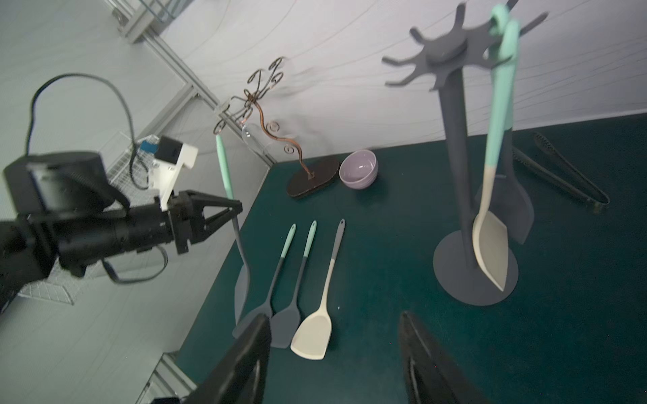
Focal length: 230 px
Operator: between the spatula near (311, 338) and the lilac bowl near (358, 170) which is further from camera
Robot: The lilac bowl
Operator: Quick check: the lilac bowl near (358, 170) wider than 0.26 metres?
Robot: No
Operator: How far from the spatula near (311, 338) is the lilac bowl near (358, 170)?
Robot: 17.1 inches
